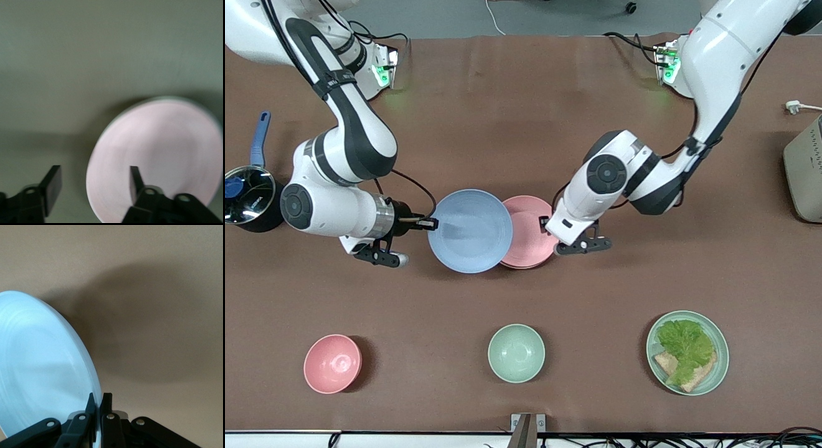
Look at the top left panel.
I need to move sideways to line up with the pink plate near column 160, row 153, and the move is 8.2 centimeters right.
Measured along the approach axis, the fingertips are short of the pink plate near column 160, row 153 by 7.4 centimeters.
